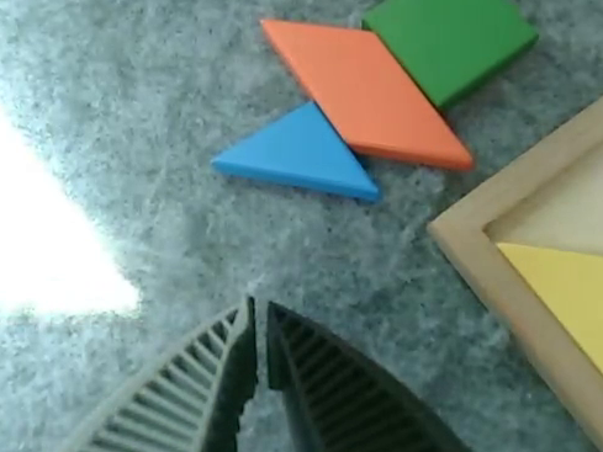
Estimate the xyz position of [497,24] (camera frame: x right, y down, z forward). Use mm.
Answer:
(50, -52, 144)

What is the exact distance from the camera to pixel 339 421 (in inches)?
3.50

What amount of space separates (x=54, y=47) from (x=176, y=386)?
11.0 centimetres

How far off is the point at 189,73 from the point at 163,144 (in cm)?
2.2

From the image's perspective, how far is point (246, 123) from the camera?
0.494ft

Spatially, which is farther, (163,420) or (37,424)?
(37,424)

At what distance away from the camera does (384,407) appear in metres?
0.091

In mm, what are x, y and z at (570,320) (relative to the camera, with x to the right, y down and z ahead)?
(63, 22, 132)

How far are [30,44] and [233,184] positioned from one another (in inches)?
2.84

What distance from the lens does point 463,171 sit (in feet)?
0.474

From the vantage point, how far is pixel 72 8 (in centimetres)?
16.2

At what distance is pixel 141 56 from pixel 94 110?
0.78 inches

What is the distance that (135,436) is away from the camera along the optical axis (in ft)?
0.284

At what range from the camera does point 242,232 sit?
0.143m

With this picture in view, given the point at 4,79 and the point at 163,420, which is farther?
the point at 4,79

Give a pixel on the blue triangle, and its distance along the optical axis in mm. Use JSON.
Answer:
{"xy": [299, 155], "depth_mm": 139}

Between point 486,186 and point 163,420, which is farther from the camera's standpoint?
point 486,186

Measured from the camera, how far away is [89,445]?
8.5 cm
